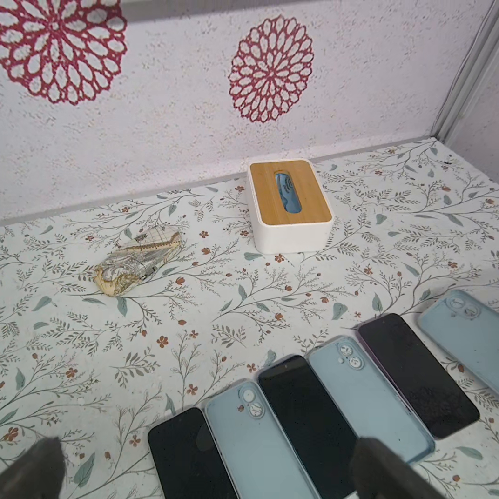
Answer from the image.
From the lens, the bare black handset seen at <409, 365> is about 40.4 cm away.
Measured from the fingertips, the black-screened phone seen at <320, 433> is 31.8 cm away.
Centering the tool tip on the bare black handset seen at <409, 365> calls for a sideways translation of 26.6 cm to the right.
